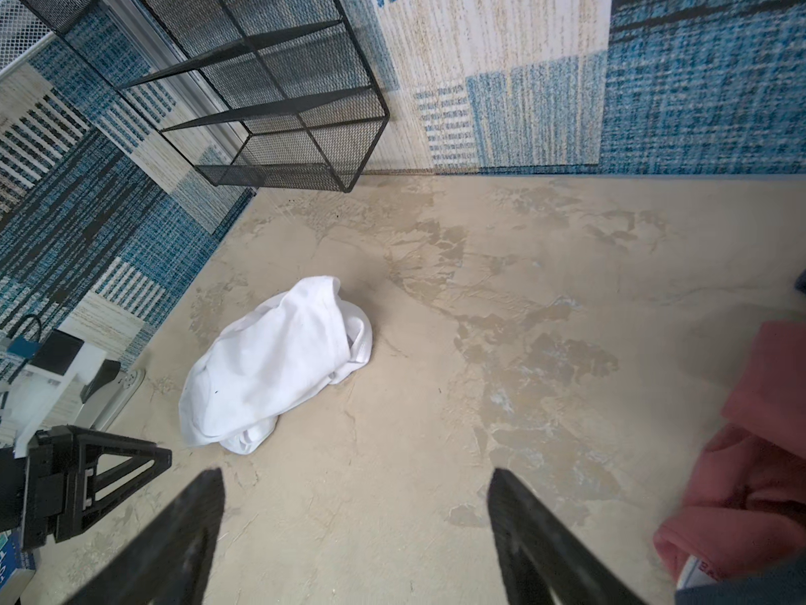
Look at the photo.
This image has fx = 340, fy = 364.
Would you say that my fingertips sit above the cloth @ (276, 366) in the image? No.
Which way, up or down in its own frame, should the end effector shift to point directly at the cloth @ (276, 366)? Down.
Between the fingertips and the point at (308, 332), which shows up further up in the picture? The point at (308, 332).
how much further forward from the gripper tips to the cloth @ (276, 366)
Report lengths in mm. 244 millimeters.
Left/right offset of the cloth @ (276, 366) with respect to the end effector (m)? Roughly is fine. Left 0.08 meters.
